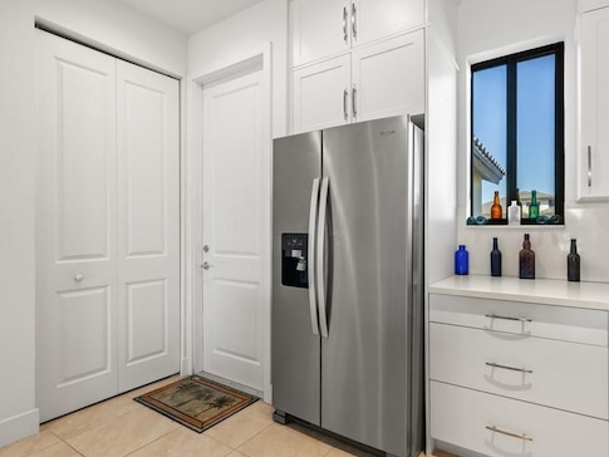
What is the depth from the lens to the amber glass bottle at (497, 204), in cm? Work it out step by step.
Edge pixels: (496, 190), (496, 221)
Physical size across the view ≈ 19.8 cm
Size in pixels = 221 - 190 = 31 px
Focal length ≈ 360 px
Depth = focal length · physical size / size in pixels = 360 · 19.8 / 31 = 229.9 cm
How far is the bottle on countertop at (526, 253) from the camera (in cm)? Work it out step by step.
Edge pixels: (527, 233), (527, 279)
Physical size across the view ≈ 27.3 cm
Size in pixels = 279 - 233 = 46 px
Depth = focal length · physical size / size in pixels = 360 · 27.3 / 46 = 213.7 cm
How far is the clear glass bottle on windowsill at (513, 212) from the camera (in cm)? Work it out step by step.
Edge pixels: (514, 199), (514, 225)
Physical size across the view ≈ 16.4 cm
Size in pixels = 225 - 199 = 26 px
Depth = focal length · physical size / size in pixels = 360 · 16.4 / 26 = 227.1 cm
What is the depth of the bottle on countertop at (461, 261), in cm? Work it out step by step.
Edge pixels: (461, 244), (461, 275)
Physical size across the view ≈ 20.1 cm
Size in pixels = 275 - 244 = 31 px
Depth = focal length · physical size / size in pixels = 360 · 20.1 / 31 = 233.4 cm
